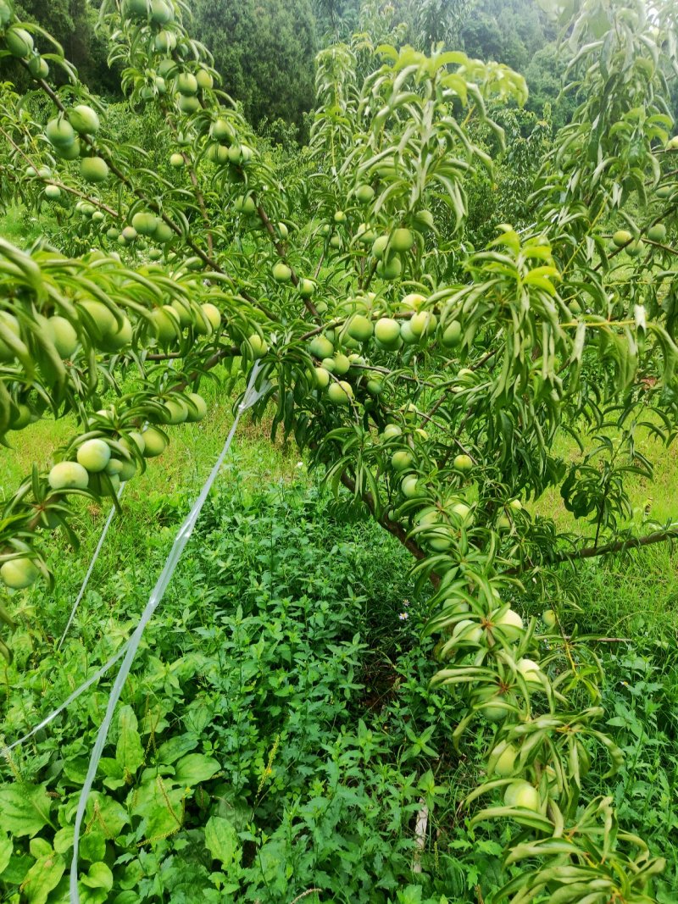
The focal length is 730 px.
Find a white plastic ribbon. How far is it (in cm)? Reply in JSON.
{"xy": [143, 623], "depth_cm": 124.0}
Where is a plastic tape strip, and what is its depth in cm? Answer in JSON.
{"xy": [90, 570], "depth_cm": 160.2}
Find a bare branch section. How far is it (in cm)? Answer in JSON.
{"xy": [390, 525], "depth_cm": 154.6}
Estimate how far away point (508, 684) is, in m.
0.96
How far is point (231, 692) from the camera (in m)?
1.75
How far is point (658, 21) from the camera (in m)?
1.28
